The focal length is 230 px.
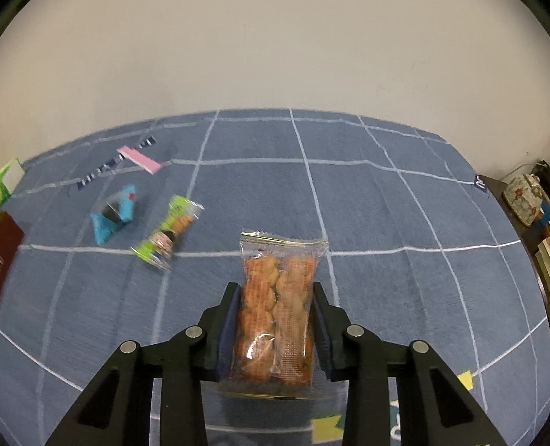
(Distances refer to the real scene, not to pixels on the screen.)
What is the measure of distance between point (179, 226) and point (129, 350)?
0.125 meters

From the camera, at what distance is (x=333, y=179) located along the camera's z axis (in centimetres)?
23.3

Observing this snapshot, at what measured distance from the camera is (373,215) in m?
0.201

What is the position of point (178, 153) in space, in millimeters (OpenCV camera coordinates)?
(-125, -91, 262)

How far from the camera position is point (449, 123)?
13.75 inches

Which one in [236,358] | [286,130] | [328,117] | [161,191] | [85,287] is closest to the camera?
[236,358]

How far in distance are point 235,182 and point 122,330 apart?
171 mm

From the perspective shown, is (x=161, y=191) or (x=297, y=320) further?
(x=161, y=191)

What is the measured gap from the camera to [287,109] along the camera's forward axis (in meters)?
0.360

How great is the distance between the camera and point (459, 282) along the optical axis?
0.152 metres

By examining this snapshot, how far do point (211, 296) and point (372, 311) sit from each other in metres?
0.114

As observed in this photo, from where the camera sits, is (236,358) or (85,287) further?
(85,287)

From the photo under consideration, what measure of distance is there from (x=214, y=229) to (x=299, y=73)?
0.302m

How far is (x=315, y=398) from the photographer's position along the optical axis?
102 mm

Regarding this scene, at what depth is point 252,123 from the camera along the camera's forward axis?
1.042 ft

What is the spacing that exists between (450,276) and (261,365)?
0.603 ft

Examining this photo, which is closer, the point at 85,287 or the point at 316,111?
the point at 85,287

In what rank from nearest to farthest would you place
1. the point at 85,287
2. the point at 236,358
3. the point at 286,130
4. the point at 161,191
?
the point at 236,358 → the point at 85,287 → the point at 161,191 → the point at 286,130

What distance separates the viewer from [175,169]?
239 millimetres

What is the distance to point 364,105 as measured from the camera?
35.0 cm

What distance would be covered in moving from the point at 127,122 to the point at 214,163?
281 millimetres

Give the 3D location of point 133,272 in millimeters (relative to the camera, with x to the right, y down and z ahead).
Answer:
(-114, 39, 153)

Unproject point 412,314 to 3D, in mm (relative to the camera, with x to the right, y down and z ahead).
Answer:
(104, 68, 137)
